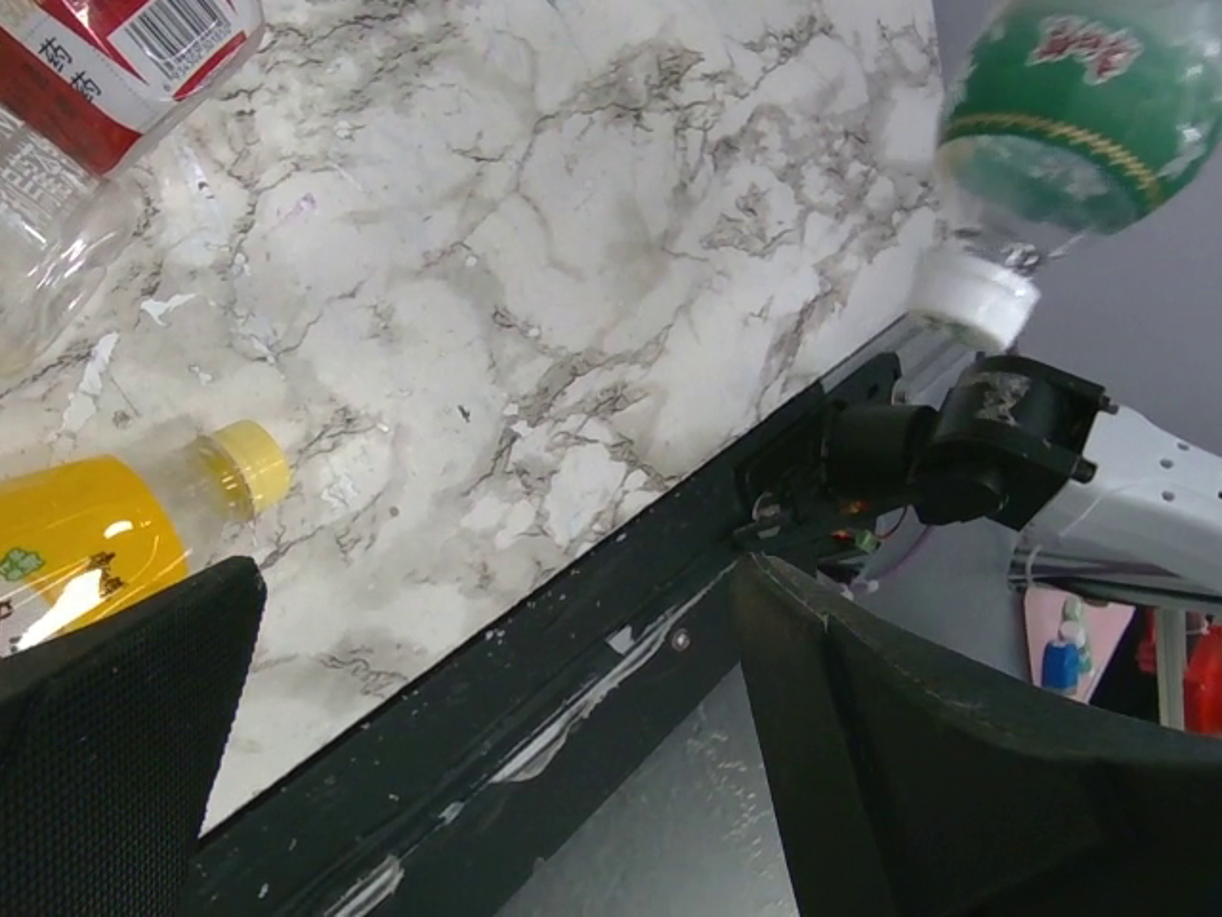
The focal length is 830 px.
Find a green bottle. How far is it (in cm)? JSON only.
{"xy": [1102, 85], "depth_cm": 19.9}
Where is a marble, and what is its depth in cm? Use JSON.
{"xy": [535, 224], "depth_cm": 37.8}
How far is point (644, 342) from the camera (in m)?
0.431
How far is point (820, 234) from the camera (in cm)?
53.3
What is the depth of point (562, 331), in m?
0.393
